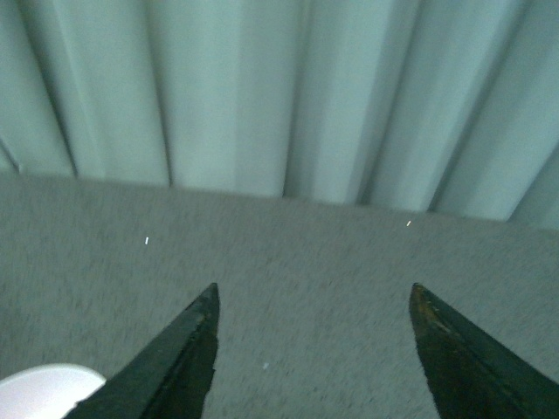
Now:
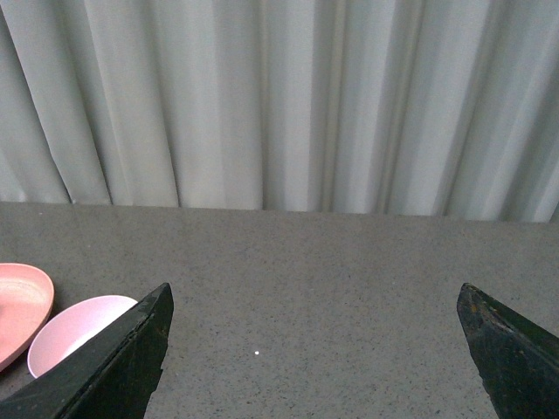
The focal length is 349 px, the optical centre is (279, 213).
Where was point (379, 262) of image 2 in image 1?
hidden
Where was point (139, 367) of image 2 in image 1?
on the gripper
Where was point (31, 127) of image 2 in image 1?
out of view
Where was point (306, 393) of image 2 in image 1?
out of view
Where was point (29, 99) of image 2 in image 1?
out of view
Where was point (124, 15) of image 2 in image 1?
out of view
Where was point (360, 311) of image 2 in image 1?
hidden
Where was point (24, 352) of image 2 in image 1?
out of view
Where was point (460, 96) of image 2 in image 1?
out of view
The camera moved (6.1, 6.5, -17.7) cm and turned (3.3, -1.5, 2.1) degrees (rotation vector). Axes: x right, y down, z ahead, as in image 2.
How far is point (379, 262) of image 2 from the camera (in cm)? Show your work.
Same point in image 1: hidden, so can't triangulate
Estimated depth ≈ 56.4 cm
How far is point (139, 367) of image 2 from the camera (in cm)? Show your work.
Same point in image 1: it moves with the camera, so can't triangulate
Estimated depth ≈ 8.0 cm
